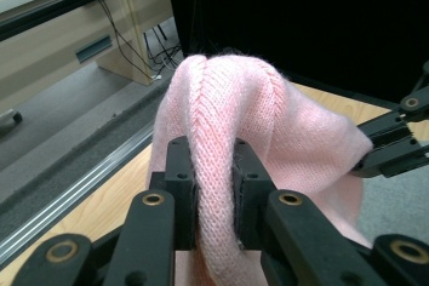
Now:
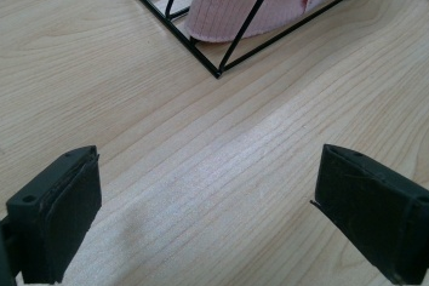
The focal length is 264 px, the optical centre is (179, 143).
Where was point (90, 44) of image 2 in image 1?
out of view
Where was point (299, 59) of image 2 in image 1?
out of view
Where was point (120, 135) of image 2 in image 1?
out of view
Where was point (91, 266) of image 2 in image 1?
out of view
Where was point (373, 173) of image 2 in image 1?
on the gripper
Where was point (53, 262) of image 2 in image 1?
on the gripper
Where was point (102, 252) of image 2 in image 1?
out of view
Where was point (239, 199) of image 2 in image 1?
out of view
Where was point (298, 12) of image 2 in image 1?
out of view
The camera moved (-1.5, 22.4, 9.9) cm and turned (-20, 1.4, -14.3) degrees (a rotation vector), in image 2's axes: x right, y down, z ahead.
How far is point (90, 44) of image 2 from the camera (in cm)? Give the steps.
In image 1: out of view, so can't triangulate
Depth ≈ 19.2 cm
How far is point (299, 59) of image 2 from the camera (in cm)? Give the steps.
In image 1: out of view, so can't triangulate
Depth ≈ 19.0 cm
